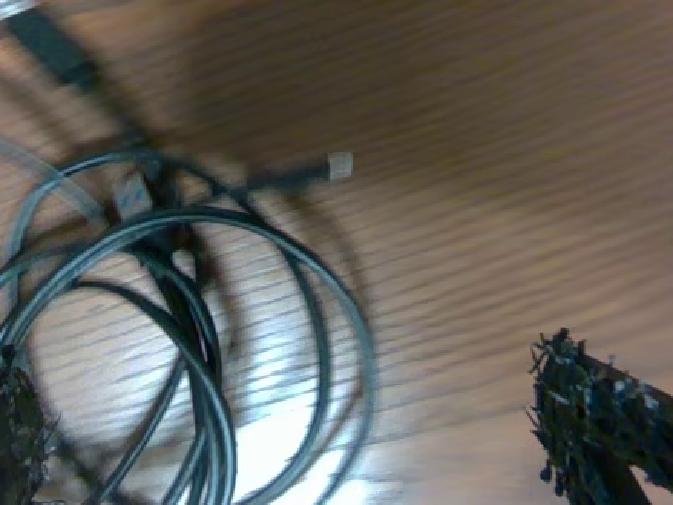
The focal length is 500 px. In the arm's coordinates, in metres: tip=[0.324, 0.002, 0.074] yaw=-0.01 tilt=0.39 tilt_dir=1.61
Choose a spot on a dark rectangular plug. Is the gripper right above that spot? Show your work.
Dark rectangular plug: at (45, 40)
Where the gripper would land: (281, 318)
Offset right in the image ≈ -0.082 m
Offset up in the image ≈ 0.097 m
Image right, in the arm's axes = (cos(yaw), sin(yaw)) = (cos(-0.01), sin(-0.01)) = (1.000, -0.010)
Image up, in the arm's axes = (-sin(yaw), cos(yaw)) = (0.010, 1.000)
Move = offset right · image right + offset up · image up = -0.082 · (1.000, -0.010) + 0.097 · (0.010, 1.000) = (-0.081, 0.098) m
Goal = tip + move = (0.324, 0.002) + (-0.081, 0.098) = (0.243, 0.100) m
Distance to move = √((-0.081)² + 0.098²) = 0.127 m
Lined up (within 0.02 m)? 0.127 ≥ 0.02, so no
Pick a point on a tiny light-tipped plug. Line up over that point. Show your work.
Tiny light-tipped plug: at (334, 168)
Where the gripper would land: (281, 318)
Offset right in the image ≈ 0.018 m
Offset up in the image ≈ 0.053 m
Image right, in the arm's axes = (cos(yaw), sin(yaw)) = (cos(-0.01), sin(-0.01)) = (1.000, -0.010)
Image up, in the arm's axes = (-sin(yaw), cos(yaw)) = (0.010, 1.000)
Move = offset right · image right + offset up · image up = 0.018 · (1.000, -0.010) + 0.053 · (0.010, 1.000) = (0.019, 0.053) m
Goal = tip + move = (0.324, 0.002) + (0.019, 0.053) = (0.343, 0.055) m
Distance to move = √(0.019² + 0.053²) = 0.056 m
Lined up already (within 0.02 m)? 0.056 ≥ 0.02, so no
